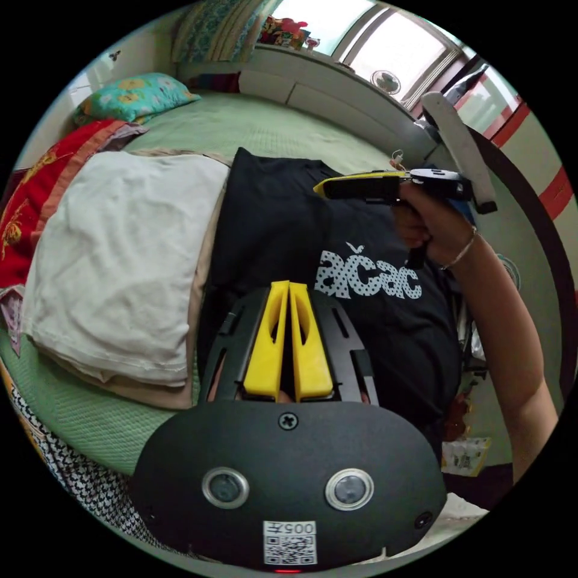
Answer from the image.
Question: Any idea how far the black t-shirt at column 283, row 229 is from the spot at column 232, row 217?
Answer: around 103 mm

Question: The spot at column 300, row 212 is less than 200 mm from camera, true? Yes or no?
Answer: no

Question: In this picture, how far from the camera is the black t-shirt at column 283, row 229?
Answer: around 329 mm

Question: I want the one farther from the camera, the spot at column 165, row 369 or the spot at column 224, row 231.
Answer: the spot at column 224, row 231

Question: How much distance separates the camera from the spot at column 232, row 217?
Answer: around 285 mm

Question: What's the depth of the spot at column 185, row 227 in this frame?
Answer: around 220 mm

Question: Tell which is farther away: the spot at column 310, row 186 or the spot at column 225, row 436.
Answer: the spot at column 310, row 186

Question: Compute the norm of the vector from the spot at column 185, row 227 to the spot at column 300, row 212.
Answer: around 249 mm

